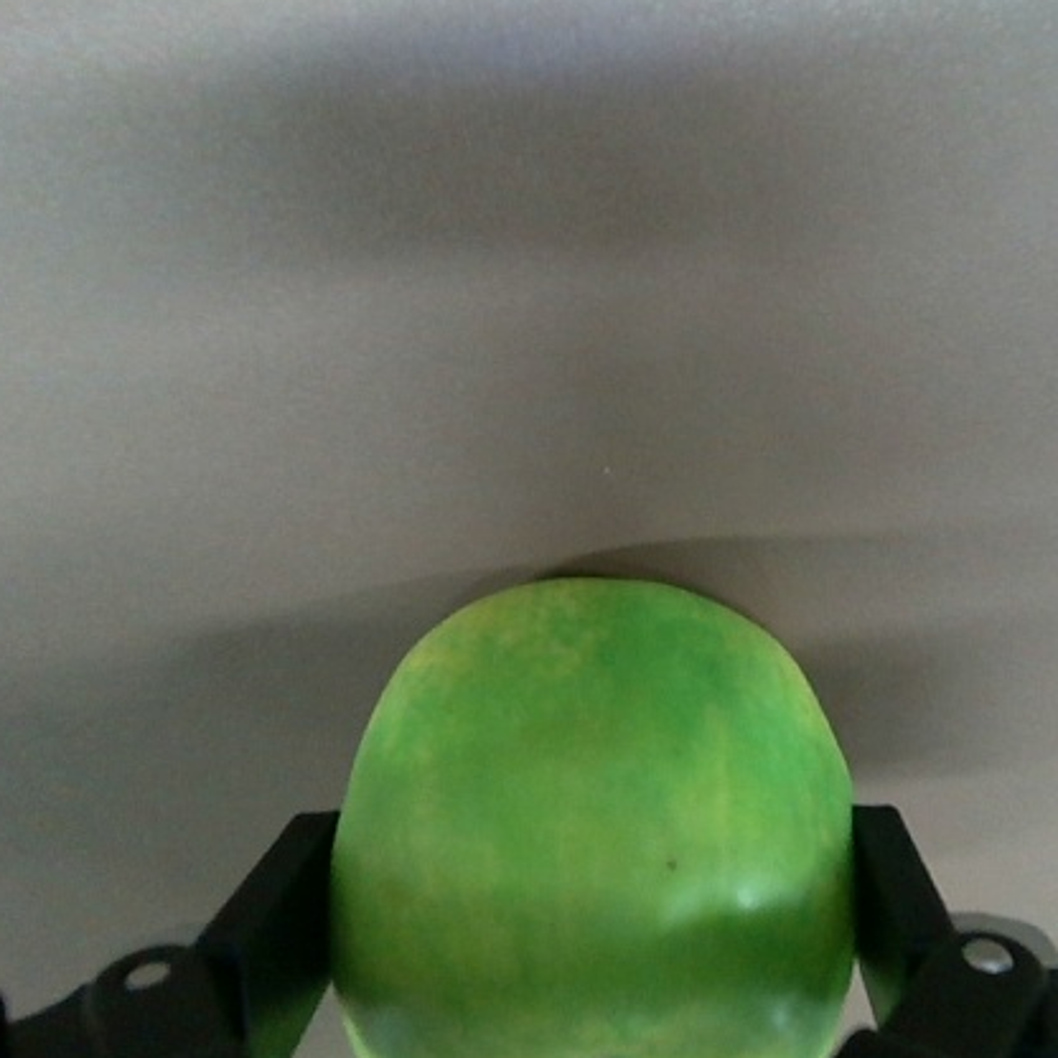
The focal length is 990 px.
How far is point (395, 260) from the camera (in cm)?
14.5
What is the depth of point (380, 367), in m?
0.153
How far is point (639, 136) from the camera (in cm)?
13.6
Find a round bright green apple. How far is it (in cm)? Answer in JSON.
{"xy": [591, 845], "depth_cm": 11.8}
